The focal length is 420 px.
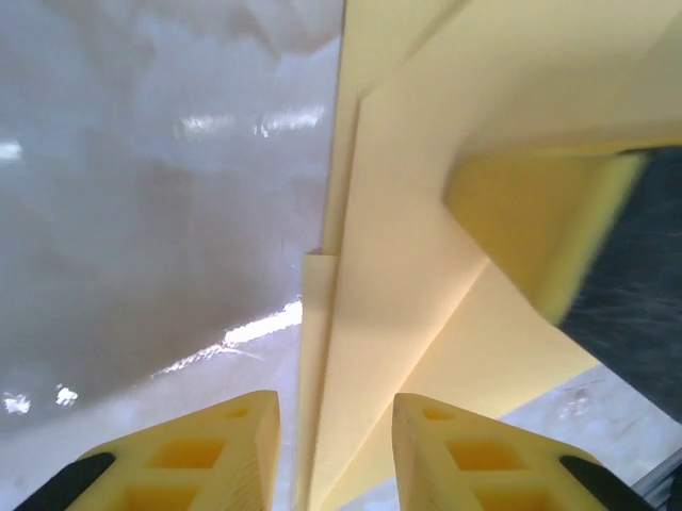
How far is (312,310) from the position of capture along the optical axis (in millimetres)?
120

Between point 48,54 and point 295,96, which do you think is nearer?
point 48,54

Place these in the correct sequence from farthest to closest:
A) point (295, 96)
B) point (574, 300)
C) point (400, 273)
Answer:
point (400, 273) → point (295, 96) → point (574, 300)

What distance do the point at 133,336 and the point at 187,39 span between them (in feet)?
0.221

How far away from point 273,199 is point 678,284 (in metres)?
0.083

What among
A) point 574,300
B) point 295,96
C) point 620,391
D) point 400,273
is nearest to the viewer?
point 574,300

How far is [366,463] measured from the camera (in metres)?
0.147

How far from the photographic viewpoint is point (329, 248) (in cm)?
11.7

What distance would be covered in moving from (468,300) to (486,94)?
0.214 feet

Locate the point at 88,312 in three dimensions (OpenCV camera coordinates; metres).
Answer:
(-0.055, 0.012, 0.093)

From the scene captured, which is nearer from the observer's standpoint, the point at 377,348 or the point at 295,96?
the point at 295,96

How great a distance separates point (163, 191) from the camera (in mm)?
93

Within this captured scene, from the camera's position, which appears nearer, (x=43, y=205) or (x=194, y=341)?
(x=43, y=205)

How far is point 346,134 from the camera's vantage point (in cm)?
10.9

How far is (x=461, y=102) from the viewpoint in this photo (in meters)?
0.118

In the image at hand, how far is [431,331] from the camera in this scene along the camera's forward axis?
0.140 meters

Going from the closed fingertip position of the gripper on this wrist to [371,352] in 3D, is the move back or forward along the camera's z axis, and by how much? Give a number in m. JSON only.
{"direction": "forward", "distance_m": 0.039}

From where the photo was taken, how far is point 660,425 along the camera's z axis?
26.8 cm

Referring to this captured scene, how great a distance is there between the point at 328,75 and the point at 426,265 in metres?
0.063

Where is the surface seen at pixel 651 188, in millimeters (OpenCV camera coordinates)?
(49, -11, 64)

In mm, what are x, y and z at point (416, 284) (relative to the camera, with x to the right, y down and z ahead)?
(26, 8, 131)

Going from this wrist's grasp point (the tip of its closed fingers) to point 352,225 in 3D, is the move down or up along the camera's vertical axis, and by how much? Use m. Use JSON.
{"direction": "up", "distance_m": 0.044}

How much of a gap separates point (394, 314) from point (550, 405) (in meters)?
0.117

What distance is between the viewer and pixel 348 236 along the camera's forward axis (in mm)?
117

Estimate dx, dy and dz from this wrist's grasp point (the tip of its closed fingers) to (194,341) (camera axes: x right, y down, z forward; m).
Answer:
(-0.036, -0.013, 0.012)

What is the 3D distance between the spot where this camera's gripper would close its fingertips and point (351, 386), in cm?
4.0

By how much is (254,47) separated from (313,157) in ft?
0.093
